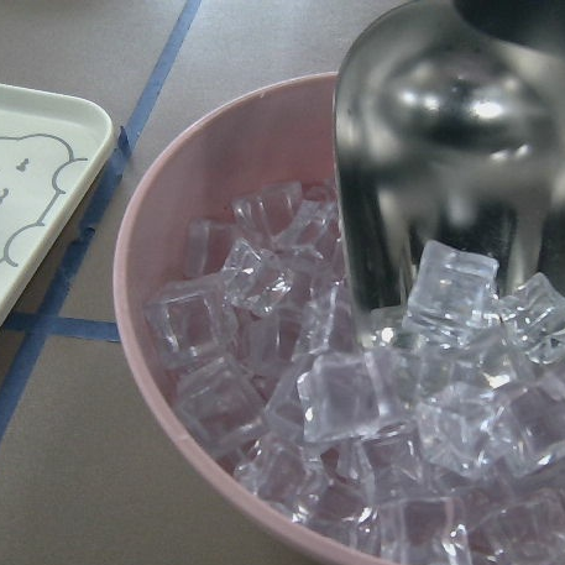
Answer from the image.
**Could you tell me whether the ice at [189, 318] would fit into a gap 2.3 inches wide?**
Yes.

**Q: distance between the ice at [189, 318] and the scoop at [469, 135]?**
4.4 inches.

